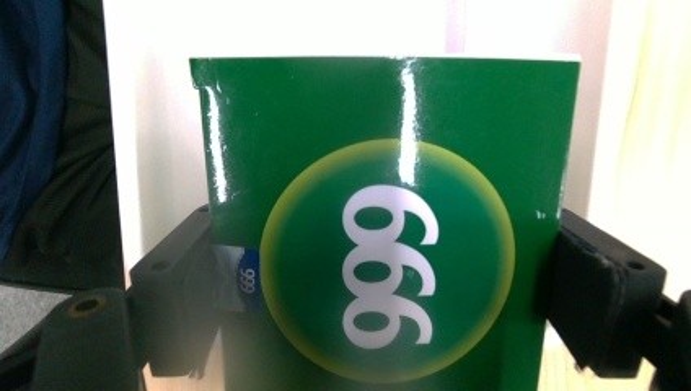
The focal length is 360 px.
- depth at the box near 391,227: 2.9 inches
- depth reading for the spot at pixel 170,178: 10.1 inches
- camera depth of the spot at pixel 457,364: 3.1 inches
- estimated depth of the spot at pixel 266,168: 2.9 inches
